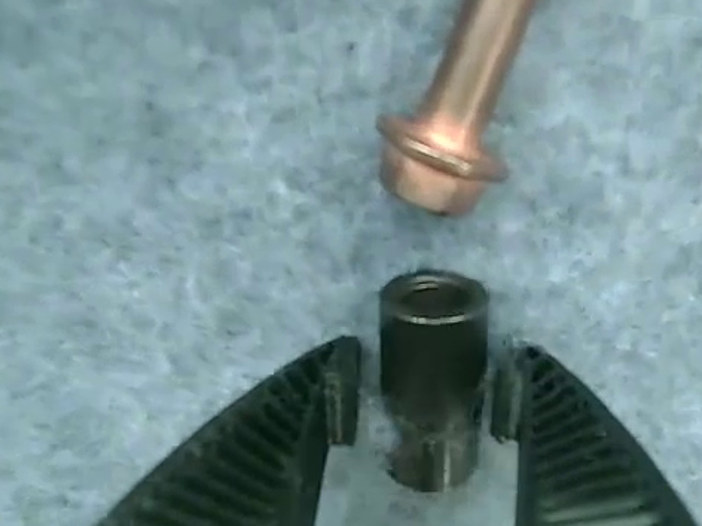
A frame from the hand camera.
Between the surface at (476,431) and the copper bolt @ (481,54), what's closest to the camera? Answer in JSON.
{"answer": "copper bolt @ (481,54)"}
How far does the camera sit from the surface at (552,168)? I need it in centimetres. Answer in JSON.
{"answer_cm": 10.8}
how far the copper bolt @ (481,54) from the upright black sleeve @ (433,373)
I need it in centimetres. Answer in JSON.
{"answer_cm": 5.1}
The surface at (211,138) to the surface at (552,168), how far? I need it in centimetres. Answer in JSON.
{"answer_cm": 5.6}
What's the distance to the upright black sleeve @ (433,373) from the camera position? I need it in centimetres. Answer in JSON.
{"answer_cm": 10.9}
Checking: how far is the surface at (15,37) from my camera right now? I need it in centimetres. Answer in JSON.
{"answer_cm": 10.7}
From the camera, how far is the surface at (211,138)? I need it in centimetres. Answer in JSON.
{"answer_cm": 11.1}
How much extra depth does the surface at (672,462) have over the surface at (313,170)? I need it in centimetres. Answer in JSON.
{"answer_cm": 2.0}
